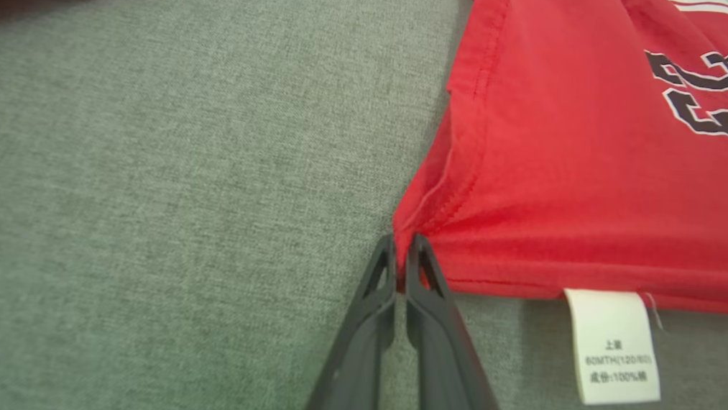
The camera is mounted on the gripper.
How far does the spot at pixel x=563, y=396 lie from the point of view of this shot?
roughly 10.4 cm
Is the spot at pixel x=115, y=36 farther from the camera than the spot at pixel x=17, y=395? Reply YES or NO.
YES
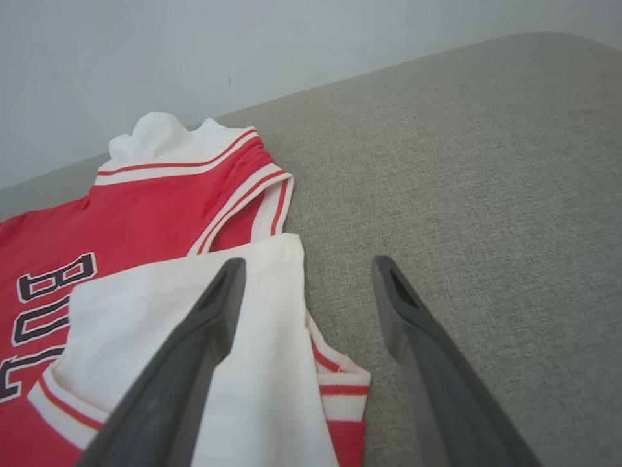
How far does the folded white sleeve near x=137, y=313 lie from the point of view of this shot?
roughly 16.3 cm
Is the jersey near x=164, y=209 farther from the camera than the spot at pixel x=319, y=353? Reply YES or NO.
YES
